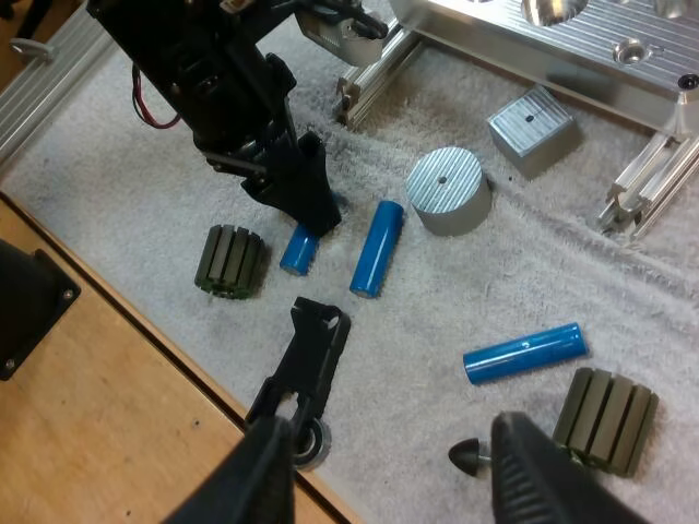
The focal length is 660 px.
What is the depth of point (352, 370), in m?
0.41
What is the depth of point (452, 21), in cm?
44.6
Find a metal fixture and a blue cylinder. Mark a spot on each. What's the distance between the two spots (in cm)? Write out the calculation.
Metal fixture: pixel (653, 177), depth ≈ 37.0 cm
Blue cylinder: pixel (552, 346), depth ≈ 35.8 cm
Difference across the image ≈ 11.0 cm
Depth difference = 37.0 - 35.8 = 1.2 cm
Total distance = sqrt(difference across the image^2 + depth difference^2) = sqrt(11.0^2 + 1.2^2) = 11.1 cm
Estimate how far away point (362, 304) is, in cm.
43.4
